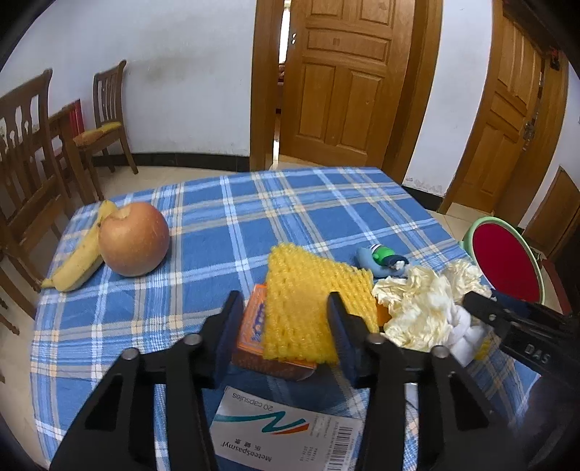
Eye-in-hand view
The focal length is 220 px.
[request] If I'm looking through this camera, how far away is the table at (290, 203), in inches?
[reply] 11.3 inches.
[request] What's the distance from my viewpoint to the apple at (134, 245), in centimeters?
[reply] 15.5 centimeters.
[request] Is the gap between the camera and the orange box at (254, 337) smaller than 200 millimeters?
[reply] Yes.
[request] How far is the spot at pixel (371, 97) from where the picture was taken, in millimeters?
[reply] 1142 millimeters.
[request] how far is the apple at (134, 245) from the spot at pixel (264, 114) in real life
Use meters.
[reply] 1.222 meters.
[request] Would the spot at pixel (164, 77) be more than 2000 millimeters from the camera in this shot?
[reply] No.
